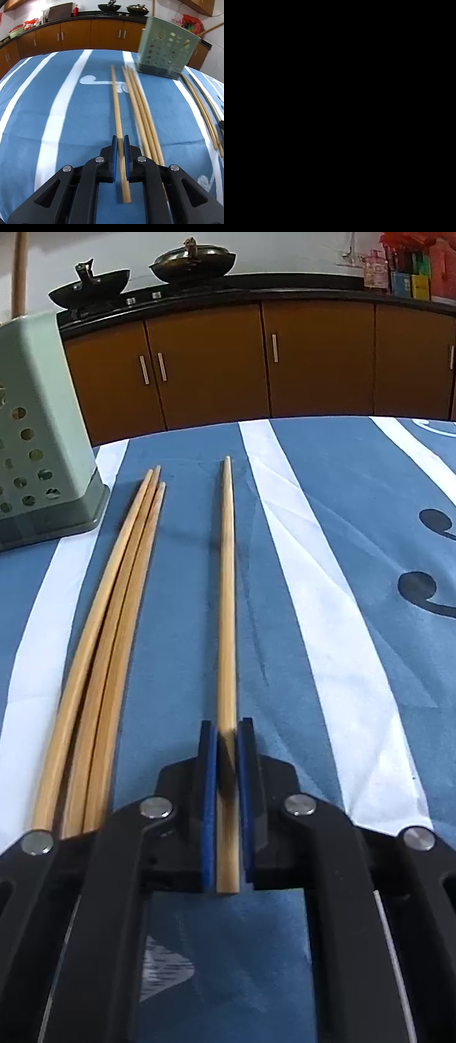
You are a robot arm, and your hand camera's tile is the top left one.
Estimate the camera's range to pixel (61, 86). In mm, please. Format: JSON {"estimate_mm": 189}
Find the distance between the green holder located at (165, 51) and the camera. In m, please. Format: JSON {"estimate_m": 0.190}
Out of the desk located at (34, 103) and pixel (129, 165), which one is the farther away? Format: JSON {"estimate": "desk located at (34, 103)"}
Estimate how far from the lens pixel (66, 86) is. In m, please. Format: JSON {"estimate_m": 0.189}
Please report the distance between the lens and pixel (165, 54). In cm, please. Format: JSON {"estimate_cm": 19.5}
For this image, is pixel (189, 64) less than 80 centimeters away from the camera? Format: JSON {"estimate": false}
